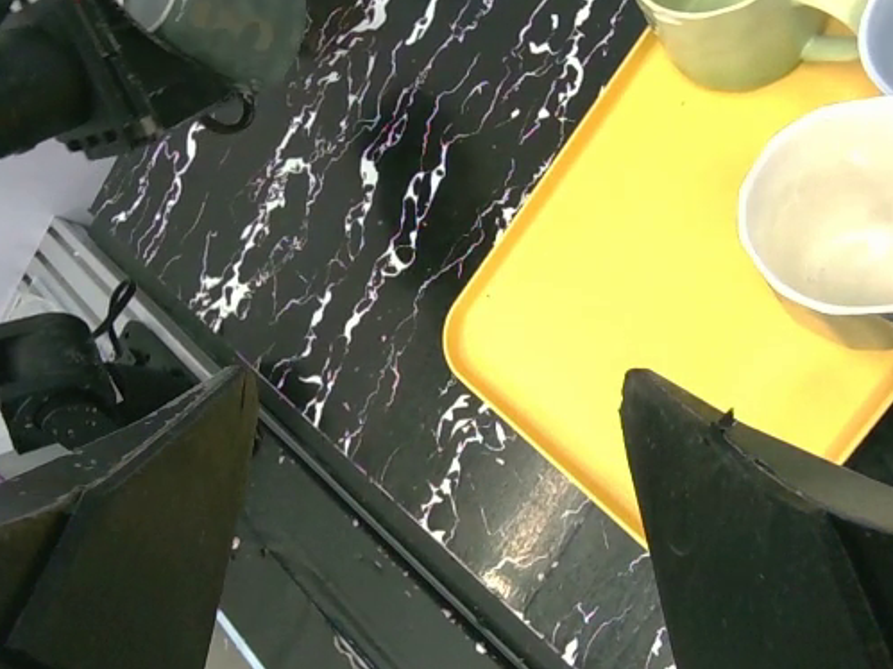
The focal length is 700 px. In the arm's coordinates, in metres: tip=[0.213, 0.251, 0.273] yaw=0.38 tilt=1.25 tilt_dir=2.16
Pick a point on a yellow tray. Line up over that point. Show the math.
Yellow tray: pixel (620, 269)
Where the gripper would land: (708, 466)
Offset right in the picture ≈ -0.035 m
Offset up in the picture ≈ 0.112 m
Picture right, in the arm's axes = (cos(yaw), sin(yaw)) = (cos(0.38), sin(0.38)) = (0.929, 0.371)
Picture up, in the arm's axes = (-sin(yaw), cos(yaw)) = (-0.371, 0.929)
Move = offset right × picture right + offset up × picture up = -0.035 × (0.929, 0.371) + 0.112 × (-0.371, 0.929) = (-0.074, 0.091) m
Goal = tip + move = (0.213, 0.251) + (-0.074, 0.091) = (0.139, 0.342) m
Length of the move = √((-0.074)² + 0.091²) = 0.117 m
Already lined up (within 0.02 m)? 0.117 ≥ 0.02, so no
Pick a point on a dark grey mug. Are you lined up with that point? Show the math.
Dark grey mug: pixel (229, 8)
Where the gripper would land: (708, 466)
Offset right in the picture ≈ -0.213 m
Offset up in the picture ≈ 0.270 m
Picture right, in the arm's axes = (cos(yaw), sin(yaw)) = (cos(0.38), sin(0.38)) = (0.929, 0.371)
Picture up, in the arm's axes = (-sin(yaw), cos(yaw)) = (-0.371, 0.929)
Move = offset right × picture right + offset up × picture up = -0.213 × (0.929, 0.371) + 0.270 × (-0.371, 0.929) = (-0.298, 0.172) m
Goal = tip + move = (0.213, 0.251) + (-0.298, 0.172) = (-0.085, 0.423) m
Length of the move = √((-0.298)² + 0.172²) = 0.344 m
Lined up (within 0.02 m)? 0.344 ≥ 0.02, so no
